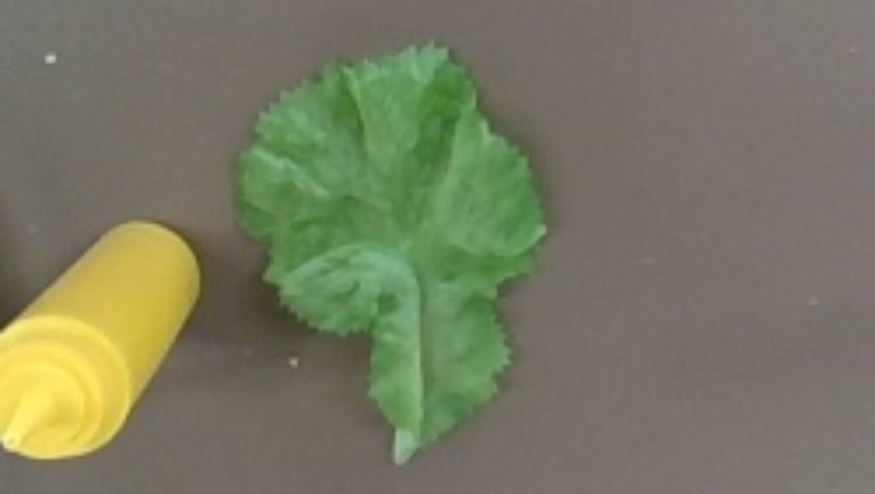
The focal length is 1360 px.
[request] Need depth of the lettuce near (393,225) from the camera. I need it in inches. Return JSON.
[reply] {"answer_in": 21.6}
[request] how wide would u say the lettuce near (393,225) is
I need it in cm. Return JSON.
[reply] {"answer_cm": 11.0}
